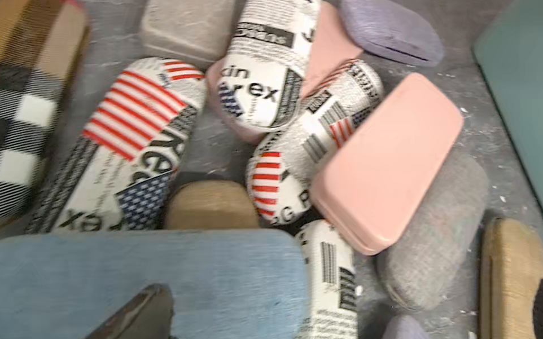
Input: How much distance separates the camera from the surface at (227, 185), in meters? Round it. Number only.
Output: 0.28
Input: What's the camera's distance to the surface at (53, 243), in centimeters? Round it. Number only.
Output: 21
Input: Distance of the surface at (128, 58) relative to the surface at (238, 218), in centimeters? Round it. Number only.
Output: 16
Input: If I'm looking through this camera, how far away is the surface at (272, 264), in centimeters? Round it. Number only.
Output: 23
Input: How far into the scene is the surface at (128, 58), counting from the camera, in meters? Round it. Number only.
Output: 0.33
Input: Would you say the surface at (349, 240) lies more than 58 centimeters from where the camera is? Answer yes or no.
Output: No.
